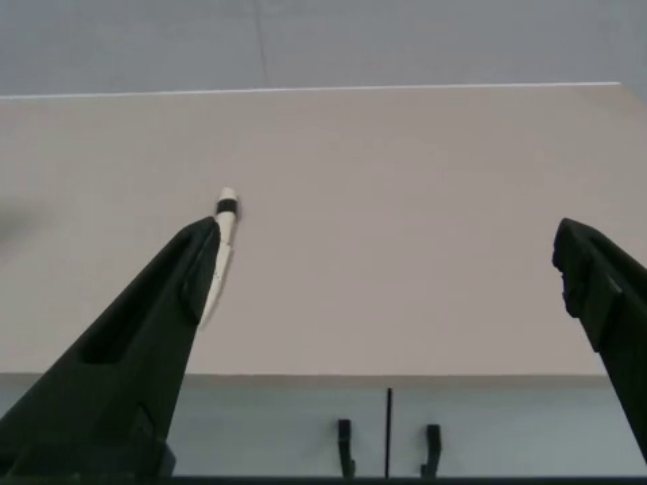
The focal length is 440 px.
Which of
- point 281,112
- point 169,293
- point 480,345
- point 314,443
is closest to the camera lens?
point 169,293

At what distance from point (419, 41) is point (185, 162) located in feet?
1.447

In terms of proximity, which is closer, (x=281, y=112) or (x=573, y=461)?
(x=573, y=461)

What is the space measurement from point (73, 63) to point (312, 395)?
728 mm

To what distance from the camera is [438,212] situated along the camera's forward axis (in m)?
0.427

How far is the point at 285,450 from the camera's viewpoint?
1.416ft

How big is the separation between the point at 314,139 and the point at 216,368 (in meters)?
0.314

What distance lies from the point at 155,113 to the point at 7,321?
347mm

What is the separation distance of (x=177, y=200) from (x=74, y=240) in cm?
9.8

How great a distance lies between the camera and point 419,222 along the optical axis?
0.416 meters

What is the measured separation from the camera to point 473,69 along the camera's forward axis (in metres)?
0.729

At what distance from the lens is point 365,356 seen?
0.320 m

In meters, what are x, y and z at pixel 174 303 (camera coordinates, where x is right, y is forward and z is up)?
(-0.032, 0.097, -0.013)

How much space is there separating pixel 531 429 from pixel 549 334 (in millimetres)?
99

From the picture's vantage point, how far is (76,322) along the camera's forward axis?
356 millimetres

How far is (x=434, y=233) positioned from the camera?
1.326 ft

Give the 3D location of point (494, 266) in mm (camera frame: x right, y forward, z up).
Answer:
(147, 371, -21)

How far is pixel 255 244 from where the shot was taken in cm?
40.6

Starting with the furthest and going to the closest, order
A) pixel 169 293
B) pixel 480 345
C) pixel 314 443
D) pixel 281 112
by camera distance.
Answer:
1. pixel 281 112
2. pixel 314 443
3. pixel 480 345
4. pixel 169 293

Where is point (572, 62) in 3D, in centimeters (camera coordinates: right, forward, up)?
(42.1, 71.0, 30.6)

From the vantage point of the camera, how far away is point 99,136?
0.575 m

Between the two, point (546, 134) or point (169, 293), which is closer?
point (169, 293)

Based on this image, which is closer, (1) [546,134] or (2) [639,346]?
(2) [639,346]
